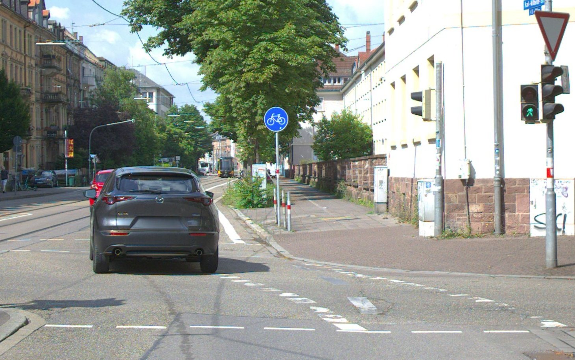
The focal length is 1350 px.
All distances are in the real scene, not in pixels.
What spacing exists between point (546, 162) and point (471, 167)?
135 centimetres

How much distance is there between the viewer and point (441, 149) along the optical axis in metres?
27.6

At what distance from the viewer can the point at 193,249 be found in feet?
60.1

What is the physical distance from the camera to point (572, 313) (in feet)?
46.6

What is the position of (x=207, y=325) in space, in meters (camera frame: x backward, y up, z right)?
(-13.07, -1.40, -0.78)

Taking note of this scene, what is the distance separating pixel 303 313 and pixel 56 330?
280 cm

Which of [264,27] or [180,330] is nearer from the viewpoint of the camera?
[180,330]

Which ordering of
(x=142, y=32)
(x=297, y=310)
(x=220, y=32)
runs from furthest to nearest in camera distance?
(x=142, y=32) → (x=220, y=32) → (x=297, y=310)

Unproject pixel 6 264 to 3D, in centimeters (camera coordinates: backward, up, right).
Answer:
(-2069, -129, -432)

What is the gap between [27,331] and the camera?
1244 centimetres

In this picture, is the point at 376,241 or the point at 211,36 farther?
the point at 211,36

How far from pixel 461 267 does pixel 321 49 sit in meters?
39.9

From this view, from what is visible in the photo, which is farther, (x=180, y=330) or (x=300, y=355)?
(x=180, y=330)

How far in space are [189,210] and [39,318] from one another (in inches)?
207

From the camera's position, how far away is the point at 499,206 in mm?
24781

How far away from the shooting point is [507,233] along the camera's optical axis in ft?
81.0

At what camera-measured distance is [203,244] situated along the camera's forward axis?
60.4 feet

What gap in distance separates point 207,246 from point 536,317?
5806 mm

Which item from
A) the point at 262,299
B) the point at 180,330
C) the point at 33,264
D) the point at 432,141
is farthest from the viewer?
the point at 432,141

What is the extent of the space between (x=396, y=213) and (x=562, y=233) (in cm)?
1000

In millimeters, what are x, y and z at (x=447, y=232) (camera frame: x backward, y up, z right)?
(-25347, -987, 3016)

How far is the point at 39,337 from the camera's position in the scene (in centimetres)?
1211

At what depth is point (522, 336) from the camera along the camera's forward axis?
1270 centimetres
